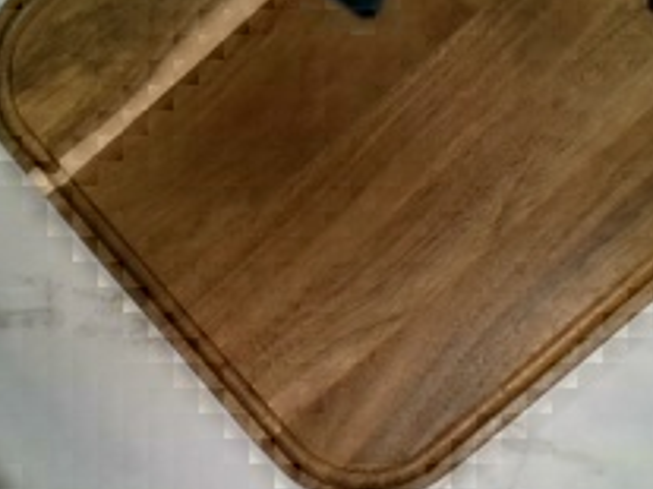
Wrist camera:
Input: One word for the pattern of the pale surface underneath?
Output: Marble
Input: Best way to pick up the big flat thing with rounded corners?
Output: Grip it by the edge
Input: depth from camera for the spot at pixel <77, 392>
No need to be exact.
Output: 0.47 metres, roughly.
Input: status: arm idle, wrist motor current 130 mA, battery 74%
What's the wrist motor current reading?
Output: 130 mA
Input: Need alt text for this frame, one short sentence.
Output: A wooden board with a grooved border lies on a pale, marble-look surface.
